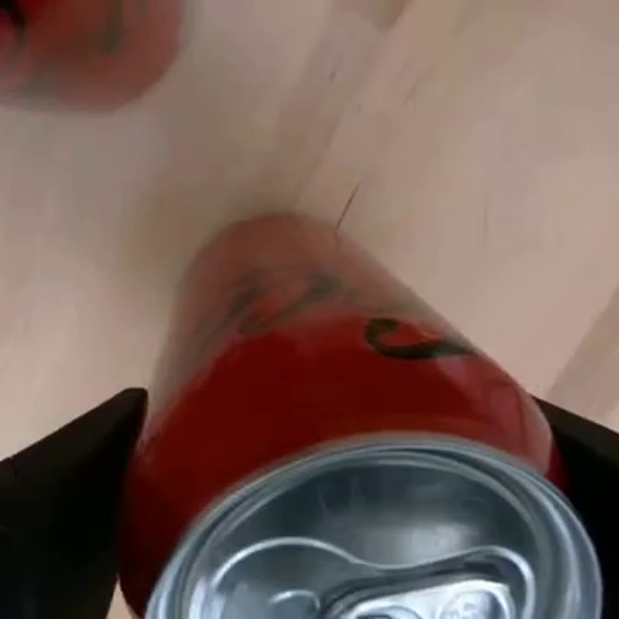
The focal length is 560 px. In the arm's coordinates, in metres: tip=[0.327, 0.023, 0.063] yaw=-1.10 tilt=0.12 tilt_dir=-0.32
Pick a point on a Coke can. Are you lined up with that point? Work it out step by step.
Coke can: pixel (344, 473)
Going straight down, the gripper lands at: (328, 408)
Gap right in the picture ≈ -0.005 m (as if seen from straight overhead; perspective puts the point's pixel right of the landing spot)
Gap up in the picture ≈ 0.010 m (as if seen from straight overhead; perspective puts the point's pixel below the landing spot)
Picture right, in the arm's axes = (cos(yaw), sin(yaw)) = (cos(-1.10), sin(-1.10)) = (0.454, -0.891)
Picture up, in the arm's axes = (-sin(yaw), cos(yaw)) = (0.891, 0.454)
Move = gap right × picture right + gap up × picture up = -0.005 × (0.454, -0.891) + 0.010 × (0.891, 0.454) = (0.007, 0.009) m
Goal = tip + move = (0.327, 0.023) + (0.007, 0.009) = (0.334, 0.032) m
Length of the move = √(0.007² + 0.009²) = 0.011 m
Lined up (within 0.02 m)? 0.011 < 0.02, so yes
